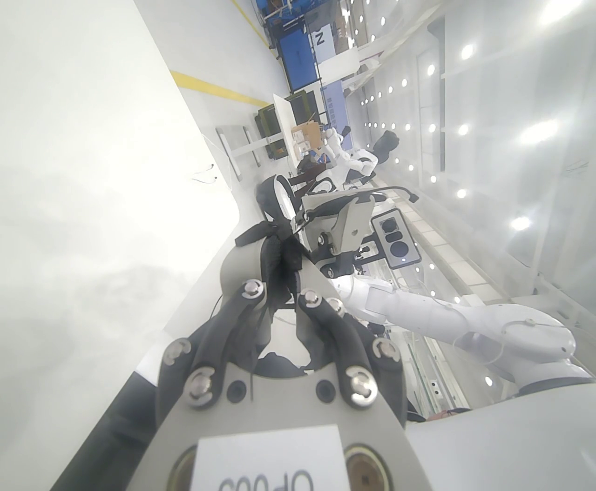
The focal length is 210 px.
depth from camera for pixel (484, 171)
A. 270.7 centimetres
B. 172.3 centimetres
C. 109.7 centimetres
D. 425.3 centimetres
D. 425.3 centimetres

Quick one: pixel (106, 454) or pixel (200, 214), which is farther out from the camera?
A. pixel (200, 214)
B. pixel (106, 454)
A. pixel (200, 214)

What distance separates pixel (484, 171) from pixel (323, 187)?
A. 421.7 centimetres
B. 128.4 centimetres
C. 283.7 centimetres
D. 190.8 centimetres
A. 421.7 centimetres

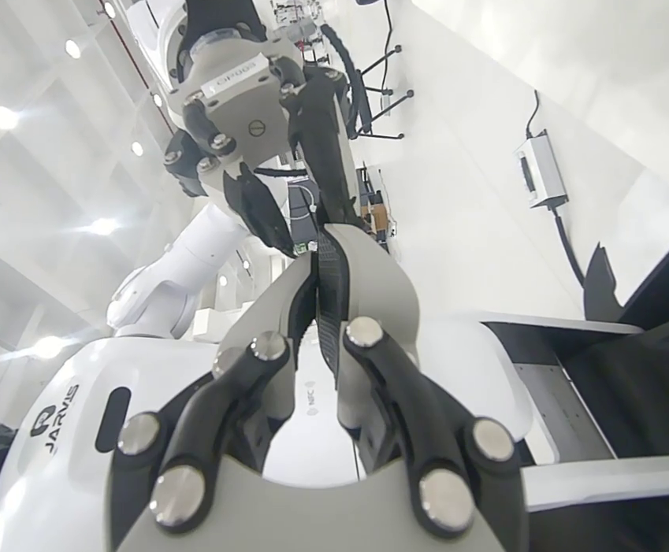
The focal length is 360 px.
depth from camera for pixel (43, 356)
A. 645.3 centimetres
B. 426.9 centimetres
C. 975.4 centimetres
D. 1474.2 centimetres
B. 426.9 centimetres

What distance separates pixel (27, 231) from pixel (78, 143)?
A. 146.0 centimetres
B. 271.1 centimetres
A. 146.0 centimetres

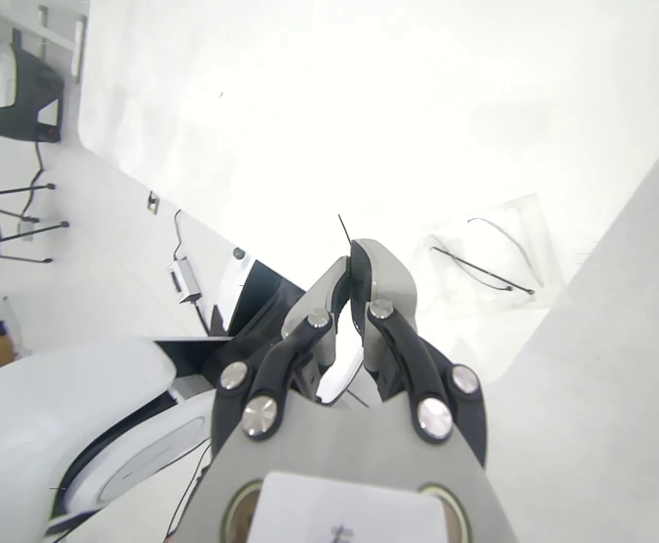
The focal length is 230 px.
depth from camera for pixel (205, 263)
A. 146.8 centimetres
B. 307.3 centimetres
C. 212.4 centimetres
A. 146.8 centimetres

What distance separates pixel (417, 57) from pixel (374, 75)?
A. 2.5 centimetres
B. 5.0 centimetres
B. 5.0 centimetres

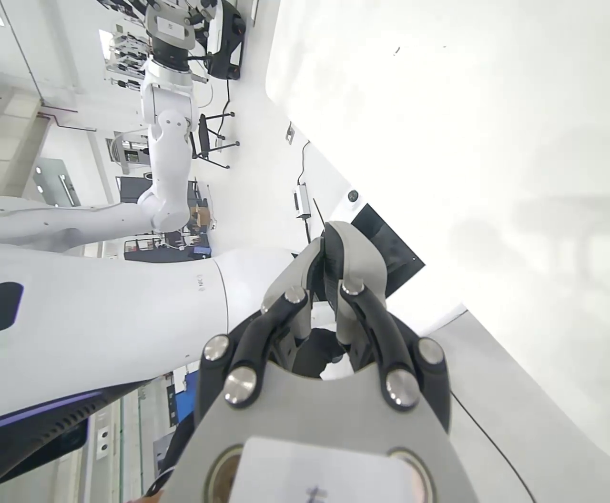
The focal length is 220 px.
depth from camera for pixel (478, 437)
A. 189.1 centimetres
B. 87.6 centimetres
B. 87.6 centimetres

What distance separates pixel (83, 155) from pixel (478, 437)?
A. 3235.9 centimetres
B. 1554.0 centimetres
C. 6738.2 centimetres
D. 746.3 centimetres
D. 746.3 centimetres

